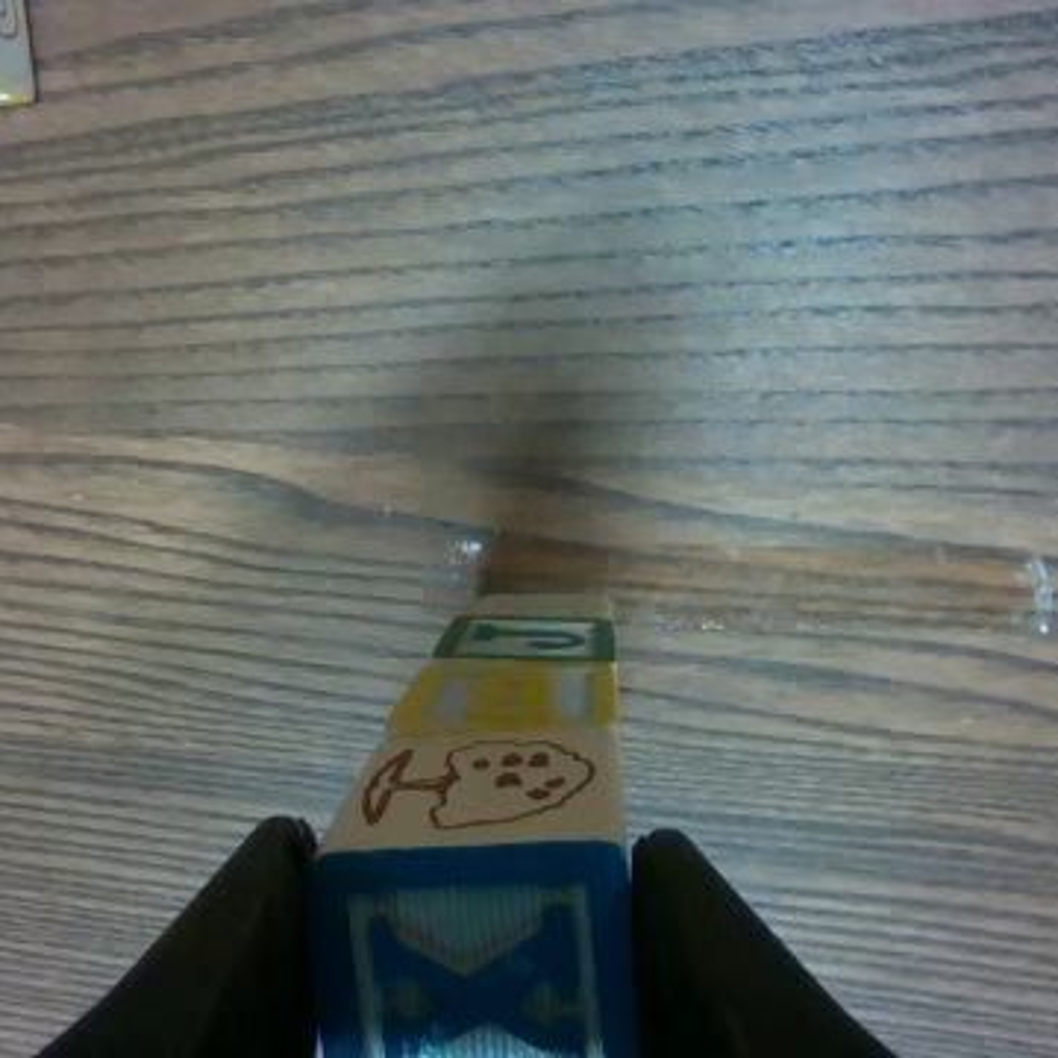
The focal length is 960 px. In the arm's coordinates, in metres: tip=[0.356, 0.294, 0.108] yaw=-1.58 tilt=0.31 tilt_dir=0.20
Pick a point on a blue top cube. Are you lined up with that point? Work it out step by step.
Blue top cube: pixel (471, 980)
Where the gripper would land: (503, 874)
Error right in the image ≈ -0.001 m
Error up in the image ≈ 0.001 m
Image right, in the arm's axes = (cos(yaw), sin(yaw)) = (cos(-1.58), sin(-1.58)) = (-0.009, -1.000)
Image up, in the arm's axes = (-sin(yaw), cos(yaw)) = (1.000, -0.009)
Move = error right × image right + error up × image up = -0.001 × (-0.009, -1.000) + 0.001 × (1.000, -0.009) = (0.001, 0.001) m
New position = tip + move = (0.356, 0.294) + (0.001, 0.001) = (0.357, 0.295) m
Length of the move = √(0.001² + 0.001²) = 0.001 m
Lined up (within 0.02 m)? 0.001 < 0.02, so yes
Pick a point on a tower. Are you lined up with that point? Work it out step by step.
Tower: pixel (492, 777)
Where the gripper would land: (503, 874)
Error right in the image ≈ -0.001 m
Error up in the image ≈ 0.010 m
Image right, in the arm's axes = (cos(yaw), sin(yaw)) = (cos(-1.58), sin(-1.58)) = (-0.009, -1.000)
Image up, in the arm's axes = (-sin(yaw), cos(yaw)) = (1.000, -0.009)
Move = error right × image right + error up × image up = -0.001 × (-0.009, -1.000) + 0.010 × (1.000, -0.009) = (0.010, 0.001) m
New position = tip + move = (0.356, 0.294) + (0.010, 0.001) = (0.366, 0.295) m
Length of the move = √(0.010² + 0.001²) = 0.010 m
Lined up (within 0.02 m)? 0.010 < 0.02, so yes
